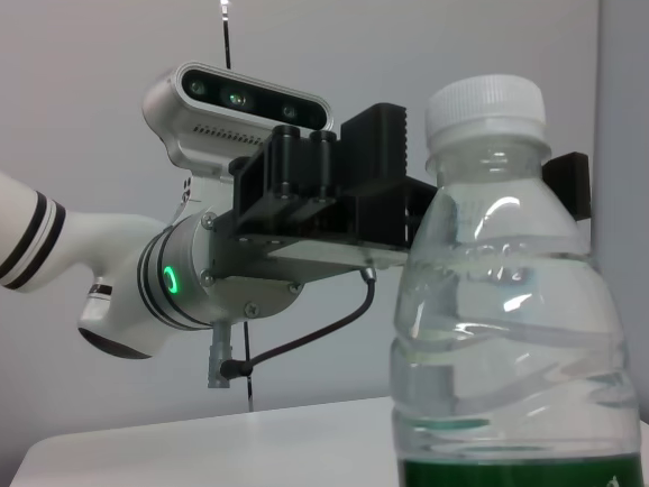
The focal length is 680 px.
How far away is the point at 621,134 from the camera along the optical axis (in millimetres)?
705

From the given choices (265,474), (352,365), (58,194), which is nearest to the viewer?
(265,474)

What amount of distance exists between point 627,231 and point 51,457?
0.61 m

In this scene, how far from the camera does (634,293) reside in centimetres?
70.3

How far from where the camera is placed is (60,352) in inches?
26.64

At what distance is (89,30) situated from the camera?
2.093 ft

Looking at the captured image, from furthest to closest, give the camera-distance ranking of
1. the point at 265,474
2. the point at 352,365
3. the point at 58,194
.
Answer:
the point at 352,365 → the point at 58,194 → the point at 265,474

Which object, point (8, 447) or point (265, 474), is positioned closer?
point (265, 474)

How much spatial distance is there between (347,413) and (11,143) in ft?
1.37

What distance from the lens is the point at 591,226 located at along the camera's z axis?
77.5 cm

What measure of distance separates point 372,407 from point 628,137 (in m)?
0.39

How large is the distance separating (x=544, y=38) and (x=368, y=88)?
7.72 inches

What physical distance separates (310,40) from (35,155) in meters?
0.28

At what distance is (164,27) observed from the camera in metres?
0.65

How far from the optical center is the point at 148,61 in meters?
0.65

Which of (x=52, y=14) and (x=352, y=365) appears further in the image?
(x=352, y=365)

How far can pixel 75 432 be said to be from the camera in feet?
2.27

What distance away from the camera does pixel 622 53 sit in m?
0.69

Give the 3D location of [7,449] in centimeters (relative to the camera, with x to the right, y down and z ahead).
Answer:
(-31.2, 20.3, 68.1)

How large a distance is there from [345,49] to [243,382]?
0.36m

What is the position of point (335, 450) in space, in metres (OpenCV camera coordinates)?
(0.010, 0.191, 0.625)

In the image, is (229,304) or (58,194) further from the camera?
(58,194)

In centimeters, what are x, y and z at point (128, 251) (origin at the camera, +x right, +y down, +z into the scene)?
(-11.1, 0.5, 39.2)
